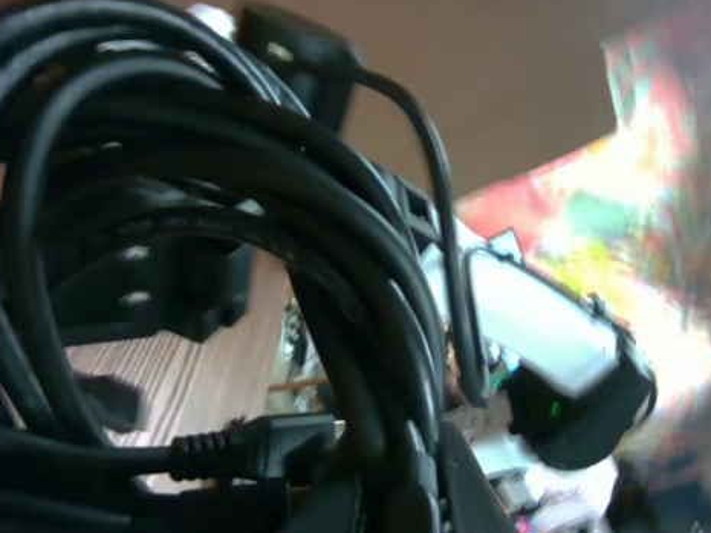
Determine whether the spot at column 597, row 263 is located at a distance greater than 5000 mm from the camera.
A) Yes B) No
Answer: B
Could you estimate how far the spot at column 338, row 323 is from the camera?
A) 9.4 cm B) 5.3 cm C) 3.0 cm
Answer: A
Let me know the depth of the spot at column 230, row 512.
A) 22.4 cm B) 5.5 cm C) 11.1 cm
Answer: C
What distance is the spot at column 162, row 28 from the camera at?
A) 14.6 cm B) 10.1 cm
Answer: B
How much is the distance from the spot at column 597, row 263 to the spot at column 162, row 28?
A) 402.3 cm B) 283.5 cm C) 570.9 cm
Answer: B
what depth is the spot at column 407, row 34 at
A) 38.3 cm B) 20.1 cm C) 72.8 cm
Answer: C
